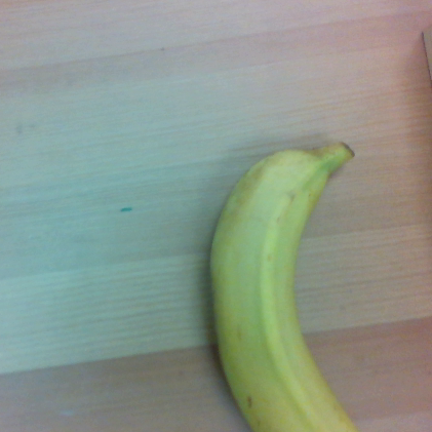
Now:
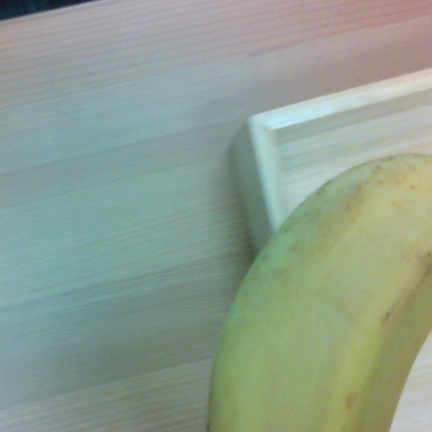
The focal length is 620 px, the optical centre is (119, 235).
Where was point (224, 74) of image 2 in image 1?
out of view
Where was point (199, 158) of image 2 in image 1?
[396, 42]
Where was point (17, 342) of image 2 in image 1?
[218, 193]
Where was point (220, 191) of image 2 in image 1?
[412, 74]
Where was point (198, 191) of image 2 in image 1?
[393, 72]
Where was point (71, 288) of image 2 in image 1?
[269, 150]
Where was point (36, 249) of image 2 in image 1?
[240, 112]
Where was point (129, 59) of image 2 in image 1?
out of view
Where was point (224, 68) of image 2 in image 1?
out of view
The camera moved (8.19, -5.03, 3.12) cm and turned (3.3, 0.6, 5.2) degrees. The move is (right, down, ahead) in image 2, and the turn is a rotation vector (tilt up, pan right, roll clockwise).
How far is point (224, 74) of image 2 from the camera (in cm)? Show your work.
In image 1: out of view, so can't triangulate
Estimated depth ≈ 26.7 cm
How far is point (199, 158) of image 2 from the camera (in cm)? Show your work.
In image 1: (396, 42)
Lens distortion: small
With the camera's turn undone = (396, 42) rotated by (-3.3, -0.6, -5.2) degrees = (367, 58)
Disparity in x = 367 − 199 = 168 px
Pixels from centre = 367 − 119 = 248 px
Depth = (focal length × move right − pixels from centre × move ahead) / disparity = (620 × 8.19 − 248 × 3.12) / 168 = (5077.8 − 773.76) / 168 = 4304.04 / 168 = 25.6 cm
